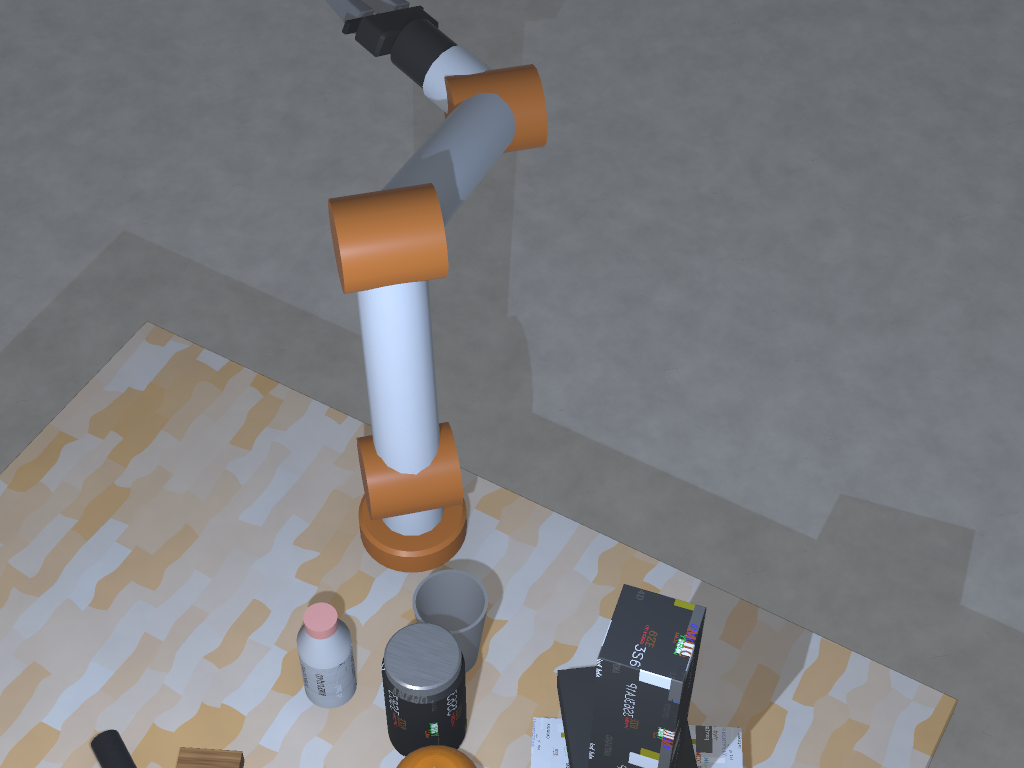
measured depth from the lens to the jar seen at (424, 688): 5ft.
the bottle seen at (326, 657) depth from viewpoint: 5ft.
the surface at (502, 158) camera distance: 10ft.
